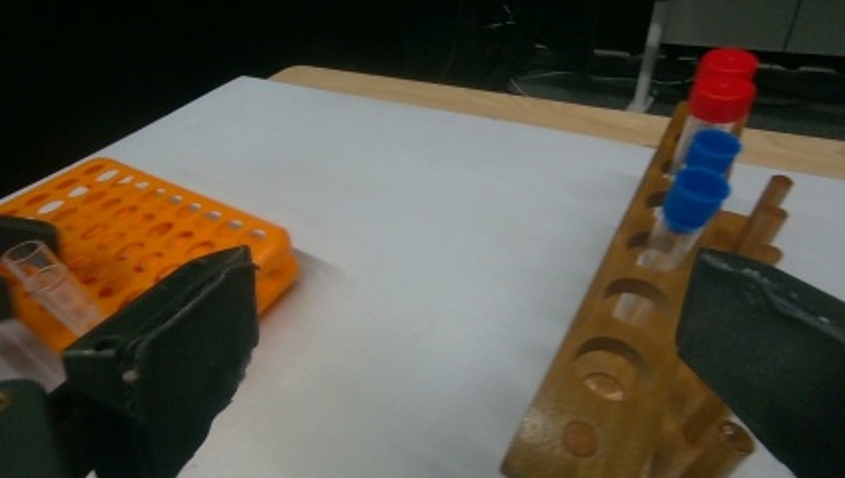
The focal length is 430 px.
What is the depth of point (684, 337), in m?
0.085
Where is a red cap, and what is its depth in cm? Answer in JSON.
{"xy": [722, 94], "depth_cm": 16.7}
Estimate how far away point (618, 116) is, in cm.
45.5
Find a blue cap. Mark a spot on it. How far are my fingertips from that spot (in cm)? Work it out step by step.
Where the fingertips would meet: at (456, 263), depth ~ 11.2 cm
Blue cap: at (700, 192), depth ~ 14.1 cm
Forward = object depth - fingertip depth = 14.1 - 11.2 = 2.9 cm
Right of the fingertips ~ 8.3 cm
Down from the fingertips ~ -2.2 cm
Total distance = sqrt(forward**2 + right**2 + down**2) = sqrt(2.9**2 + 8.3**2 + (-2.2)**2) = 9.1 cm
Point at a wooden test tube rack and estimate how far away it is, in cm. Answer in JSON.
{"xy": [626, 419], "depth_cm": 12.5}
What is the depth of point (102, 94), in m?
0.938
